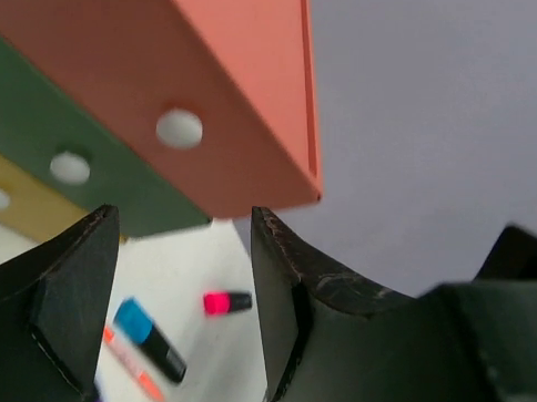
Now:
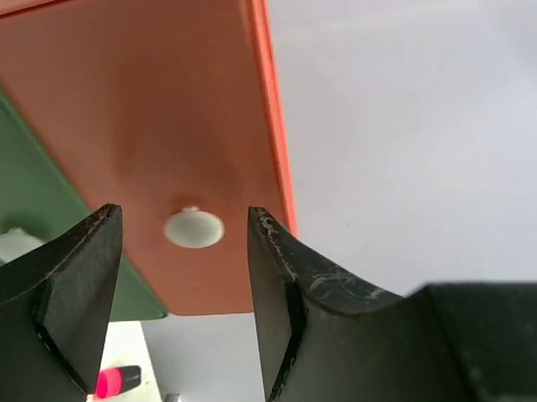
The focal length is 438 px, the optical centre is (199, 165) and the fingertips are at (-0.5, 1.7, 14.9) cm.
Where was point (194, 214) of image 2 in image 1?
[175, 116]
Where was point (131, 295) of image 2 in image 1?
[170, 203]
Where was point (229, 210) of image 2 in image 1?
[201, 107]
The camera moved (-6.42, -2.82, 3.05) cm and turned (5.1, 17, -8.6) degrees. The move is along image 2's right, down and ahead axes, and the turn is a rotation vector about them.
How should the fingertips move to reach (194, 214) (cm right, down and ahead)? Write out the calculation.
In image 1: (175, 116)
Lens distortion: small
Corrected for the turn = (175, 116) rotated by (-5.1, -17, 8.6) degrees = (45, 140)
Parallax in x = 45 - 194 = -149 px
Pixels from centre = 45 - 199 = -154 px
Depth = (focal length · move right - pixels from centre · move ahead) / parallax = (438 · (-6.42) - (-154) · 3.05) / (-149) = (-2811.96 - (-469.7)) / (-149) = -2342.26 / (-149) = 15.7 cm
Right of the camera = (x - centre x) · depth / focal length = (194 - 199) · 15.7 / 438 = -0.2 cm
Down from the camera = (y - centre y) · depth / focal length = (214 - 165) · 15.7 / 438 = 1.8 cm
Offset = (right, down, depth) - fingertips = (-0.2, 1.8, 15.7) - (-0.5, 1.7, 14.9) = (0.3, 0.1, 0.8) cm
Would closing now pinch that exact spot? yes
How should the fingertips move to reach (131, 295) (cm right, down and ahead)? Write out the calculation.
In image 1: (170, 203)
Lens distortion: small
Corrected for the turn = (170, 203) rotated by (-5.1, -17, 8.6) degrees = (23, 231)
Parallax in x = 23 - 131 = -108 px
Pixels from centre = 23 - 199 = -176 px
Depth = (focal length · move right - pixels from centre · move ahead) / parallax = (438 · (-6.42) - (-176) · 3.05) / (-108) = (-2811.96 - (-536.8)) / (-108) = -2275.16 / (-108) = 21.1 cm
Right of the camera = (x - centre x) · depth / focal length = (131 - 199) · 21.1 / 438 = -3.3 cm
Down from the camera = (y - centre y) · depth / focal length = (295 - 165) · 21.1 / 438 = 6.3 cm
Offset = (right, down, depth) - fingertips = (-3.3, 6.3, 21.1) - (-0.5, 1.7, 14.9) = (-2.8, 4.6, 6.2) cm
Would closing now pinch that exact spot? no
